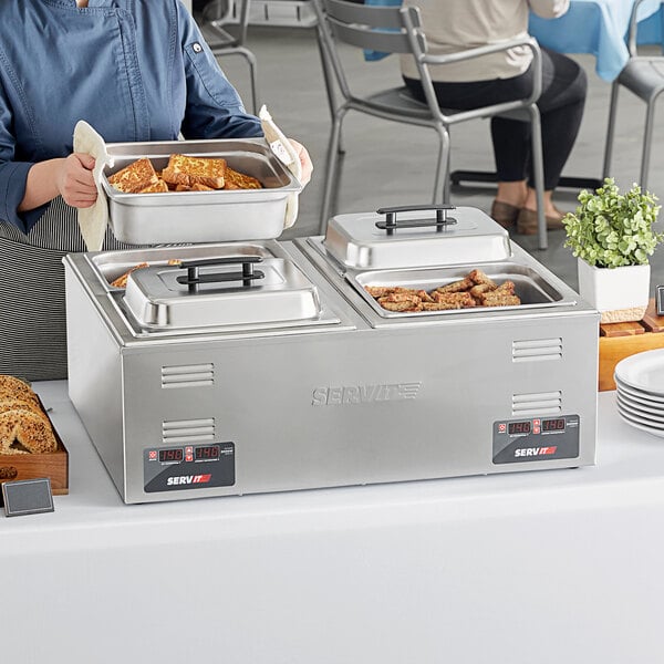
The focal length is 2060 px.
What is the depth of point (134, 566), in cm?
300.1
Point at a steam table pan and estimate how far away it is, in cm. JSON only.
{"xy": [201, 205], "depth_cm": 311.1}
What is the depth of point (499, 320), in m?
3.043
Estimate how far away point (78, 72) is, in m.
3.786
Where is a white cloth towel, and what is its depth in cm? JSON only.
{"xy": [101, 205], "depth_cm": 325.9}
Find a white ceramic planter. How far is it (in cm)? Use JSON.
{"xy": [615, 290], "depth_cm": 361.1}
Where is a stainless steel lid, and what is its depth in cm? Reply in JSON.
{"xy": [221, 293], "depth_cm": 301.4}
